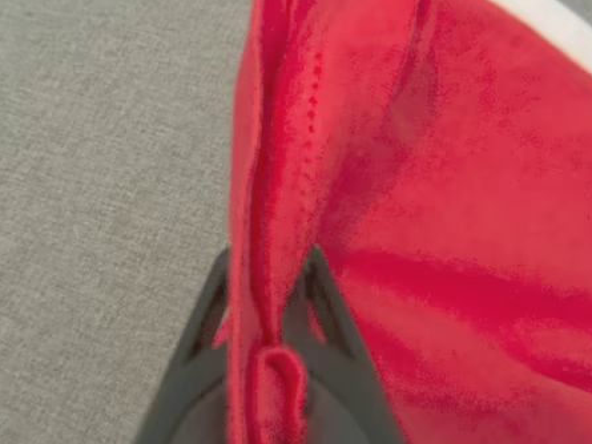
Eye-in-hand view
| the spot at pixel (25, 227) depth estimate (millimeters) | 225 |
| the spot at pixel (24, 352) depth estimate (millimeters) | 211 |
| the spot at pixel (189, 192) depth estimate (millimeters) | 222 |
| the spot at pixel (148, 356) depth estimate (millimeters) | 205 |
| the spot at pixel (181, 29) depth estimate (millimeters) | 248 |
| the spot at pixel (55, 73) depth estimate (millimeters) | 247 |
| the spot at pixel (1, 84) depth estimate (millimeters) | 248 |
